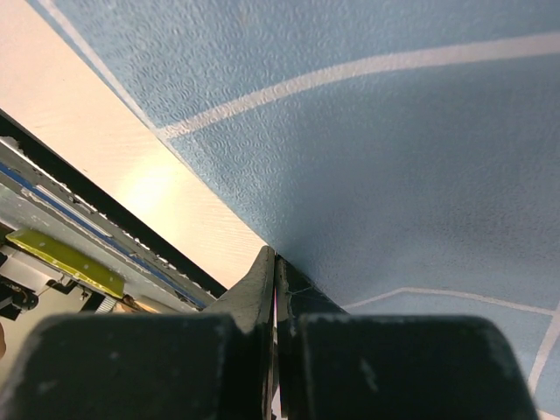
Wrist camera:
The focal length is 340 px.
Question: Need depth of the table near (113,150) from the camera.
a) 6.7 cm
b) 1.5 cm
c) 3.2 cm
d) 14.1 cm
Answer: d

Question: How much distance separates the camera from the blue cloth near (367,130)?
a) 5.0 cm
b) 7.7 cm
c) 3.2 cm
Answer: b

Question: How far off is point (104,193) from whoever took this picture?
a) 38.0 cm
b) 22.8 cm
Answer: b

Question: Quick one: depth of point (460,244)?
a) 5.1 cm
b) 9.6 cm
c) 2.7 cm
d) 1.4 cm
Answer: b

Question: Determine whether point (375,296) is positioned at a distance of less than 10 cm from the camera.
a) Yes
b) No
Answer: b

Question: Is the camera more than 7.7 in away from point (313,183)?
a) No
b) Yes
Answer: a

